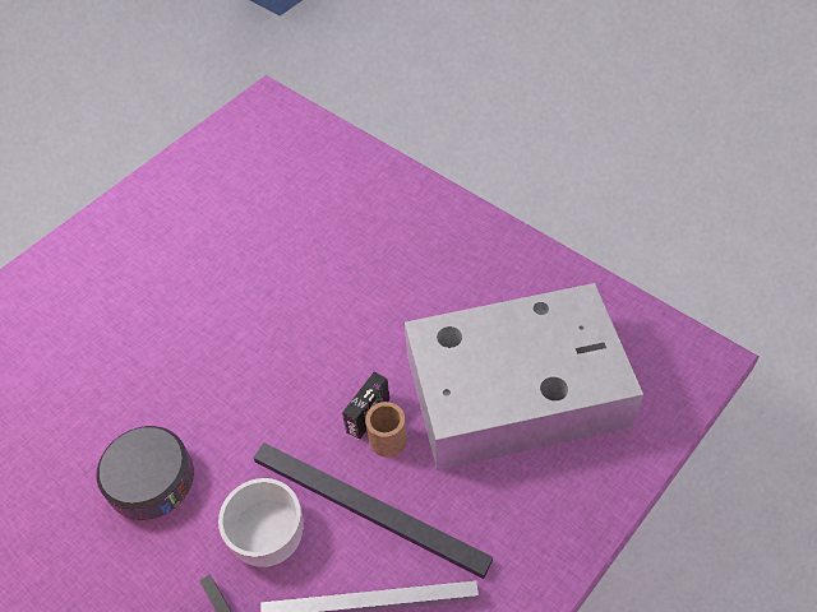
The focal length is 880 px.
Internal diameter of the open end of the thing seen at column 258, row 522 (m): 0.07 m
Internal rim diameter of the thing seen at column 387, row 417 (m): 0.03 m
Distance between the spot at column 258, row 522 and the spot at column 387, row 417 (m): 0.16 m
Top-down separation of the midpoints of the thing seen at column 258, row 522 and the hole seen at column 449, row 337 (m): 0.24 m
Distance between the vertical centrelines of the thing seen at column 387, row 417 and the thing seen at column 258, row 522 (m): 0.14 m
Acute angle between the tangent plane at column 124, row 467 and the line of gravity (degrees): 90°
